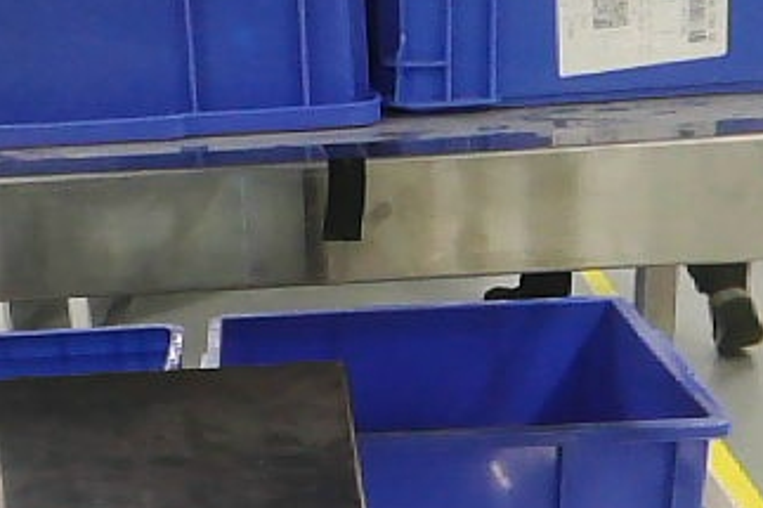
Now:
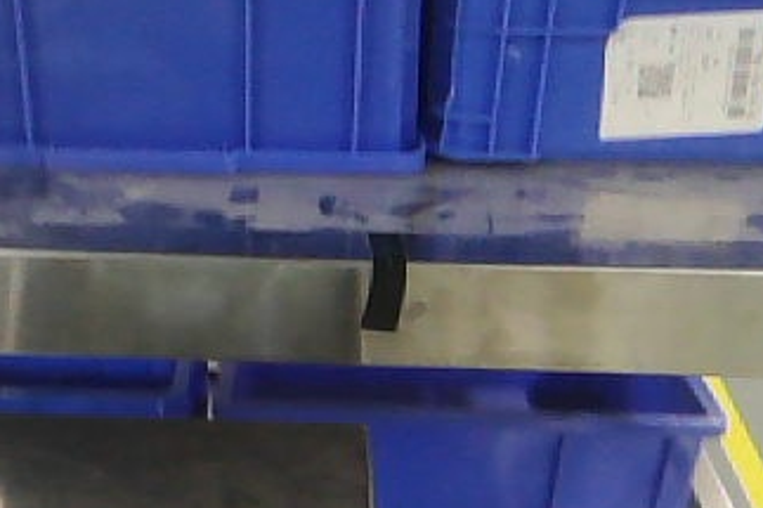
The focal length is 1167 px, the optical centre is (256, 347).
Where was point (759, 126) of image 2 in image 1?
[722, 49]
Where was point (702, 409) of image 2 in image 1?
[704, 413]
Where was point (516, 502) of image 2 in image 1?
out of view
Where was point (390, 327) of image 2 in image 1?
[354, 235]
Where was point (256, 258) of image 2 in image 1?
[206, 168]
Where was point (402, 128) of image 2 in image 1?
[355, 78]
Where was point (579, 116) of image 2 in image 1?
[537, 53]
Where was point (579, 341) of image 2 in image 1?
[558, 233]
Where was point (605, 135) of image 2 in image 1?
[565, 72]
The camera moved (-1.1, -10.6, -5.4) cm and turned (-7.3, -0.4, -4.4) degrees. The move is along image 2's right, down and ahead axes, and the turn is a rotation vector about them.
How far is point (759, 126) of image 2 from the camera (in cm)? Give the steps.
Match in image 1: (722, 49)
Lens distortion: small
With the camera's turn undone = (722, 49) rotated by (7.3, 0.4, 4.4) degrees = (779, -77)
Disparity in y = -77 - 126 = -203 px
Pixels from centre = -77 - 347 = -424 px
Depth = (focal length * move down - pixels from centre * move ahead) / disparity = (1167 * (-10.6) - (-424) * (-5.4)) / (-203) = (-12370.2 - 2289.6) / (-203) = -14659.8 / (-203) = 72.2 cm
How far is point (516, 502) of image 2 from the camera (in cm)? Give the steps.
Match in image 1: out of view, so can't triangulate
Depth by eye: about 117.4 cm
